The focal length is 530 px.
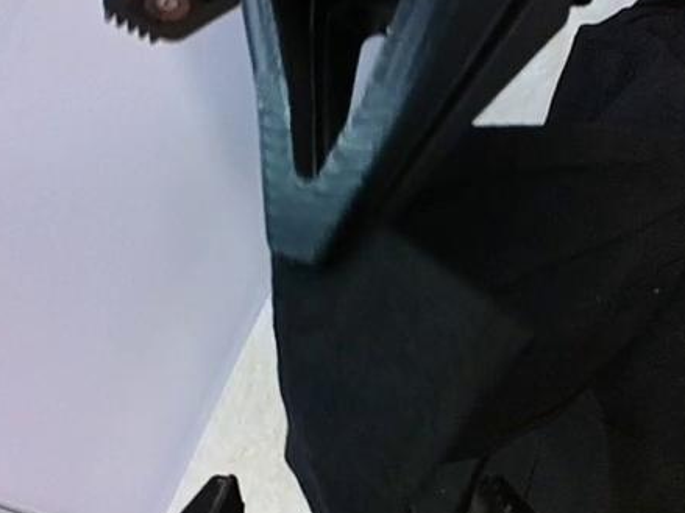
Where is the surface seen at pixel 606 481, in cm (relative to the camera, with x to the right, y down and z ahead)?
(15.0, 13.1, 26.2)

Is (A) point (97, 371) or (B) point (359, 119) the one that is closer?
(B) point (359, 119)

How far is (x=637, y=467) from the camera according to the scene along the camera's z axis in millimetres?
250

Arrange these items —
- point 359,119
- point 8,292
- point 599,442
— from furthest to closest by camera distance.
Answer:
point 8,292 > point 599,442 > point 359,119

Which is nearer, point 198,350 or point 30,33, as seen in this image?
point 30,33

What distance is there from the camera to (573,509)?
0.269m

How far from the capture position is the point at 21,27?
53.0cm

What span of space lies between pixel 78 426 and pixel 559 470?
0.625 metres

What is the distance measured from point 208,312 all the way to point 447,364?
67.0 cm

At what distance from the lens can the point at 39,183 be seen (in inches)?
22.89

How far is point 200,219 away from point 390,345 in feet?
2.086

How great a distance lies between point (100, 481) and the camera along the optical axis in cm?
67.8

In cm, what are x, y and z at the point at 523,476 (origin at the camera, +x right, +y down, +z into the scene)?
(11.4, 14.1, 30.6)

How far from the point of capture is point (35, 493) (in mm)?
634

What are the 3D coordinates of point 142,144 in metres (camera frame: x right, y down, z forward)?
(-0.255, -0.141, 0.634)

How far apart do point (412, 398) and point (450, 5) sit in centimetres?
6.3

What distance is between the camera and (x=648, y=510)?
23.3 cm

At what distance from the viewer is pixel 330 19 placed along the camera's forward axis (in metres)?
0.116

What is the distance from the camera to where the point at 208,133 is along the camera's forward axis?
671 mm

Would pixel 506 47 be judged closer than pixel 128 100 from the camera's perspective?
Yes

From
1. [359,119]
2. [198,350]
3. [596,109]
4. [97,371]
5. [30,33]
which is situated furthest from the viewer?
[198,350]

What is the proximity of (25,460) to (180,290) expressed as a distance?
341mm

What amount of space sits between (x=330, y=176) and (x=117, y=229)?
0.615m
